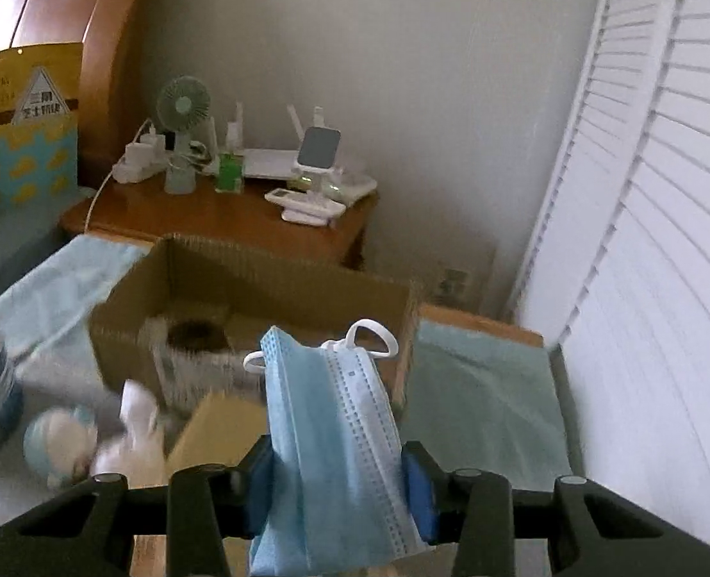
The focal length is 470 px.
Q: How far back is the wooden nightstand @ (229,214) relative to the point at (582,455), as seen by the camera? (in inches) Answer in a sentence.
A: I'd say 16.2 inches.
Q: How far back is the point at (439,24) relative to the open cardboard box @ (255,297), as seen by the camera? (in inches) Answer in a sentence.
A: I'd say 15.6 inches.
Q: How far back is the point at (392,70) relative to the point at (677,513), as seen by the camera? (in inches) Answer in a sentence.
A: I'd say 26.5 inches.
Q: How far back is the point at (152,65) relative to the point at (555,233), as seen by the camera? (in inches) Answer in a sentence.
A: I'd say 6.4 inches.
Q: What depth does the camera see the point at (263,466) at? (in inches) Answer in a sentence.
A: That's 4.3 inches.
